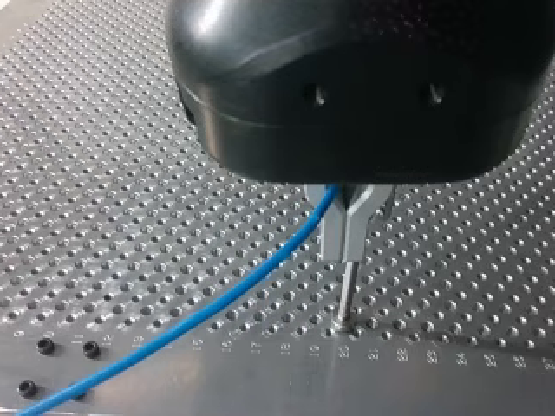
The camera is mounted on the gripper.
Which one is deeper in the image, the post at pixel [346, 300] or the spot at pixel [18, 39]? The spot at pixel [18, 39]
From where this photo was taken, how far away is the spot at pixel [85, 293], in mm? 391 mm
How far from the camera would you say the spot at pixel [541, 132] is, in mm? 556 mm
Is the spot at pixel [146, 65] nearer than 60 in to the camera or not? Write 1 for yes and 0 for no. 1
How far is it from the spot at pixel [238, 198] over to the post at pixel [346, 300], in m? 0.159 m
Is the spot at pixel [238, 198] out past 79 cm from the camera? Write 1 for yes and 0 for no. 0
